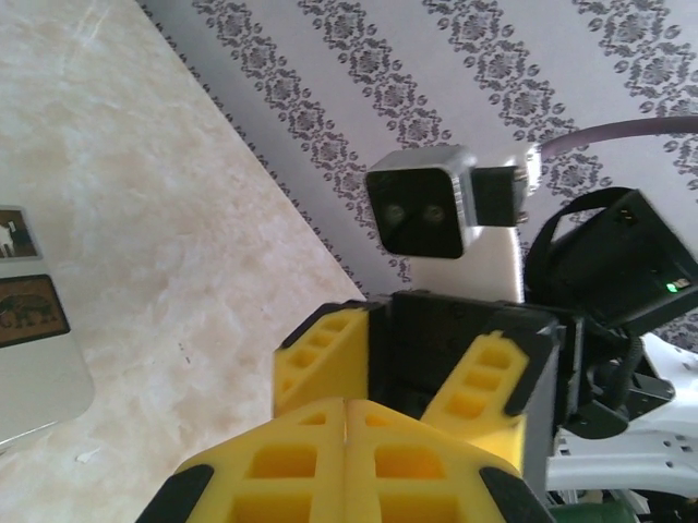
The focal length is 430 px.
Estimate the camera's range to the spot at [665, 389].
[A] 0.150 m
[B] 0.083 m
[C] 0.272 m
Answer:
[C] 0.272 m
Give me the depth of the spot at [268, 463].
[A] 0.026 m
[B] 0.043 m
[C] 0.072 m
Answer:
[C] 0.072 m
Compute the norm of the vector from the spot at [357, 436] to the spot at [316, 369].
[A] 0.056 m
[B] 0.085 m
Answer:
[B] 0.085 m
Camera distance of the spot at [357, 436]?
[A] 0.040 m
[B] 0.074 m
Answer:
[B] 0.074 m
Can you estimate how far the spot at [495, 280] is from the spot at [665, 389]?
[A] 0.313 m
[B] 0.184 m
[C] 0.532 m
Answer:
[B] 0.184 m
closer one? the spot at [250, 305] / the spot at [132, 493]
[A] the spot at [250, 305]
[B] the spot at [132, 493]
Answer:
[B] the spot at [132, 493]
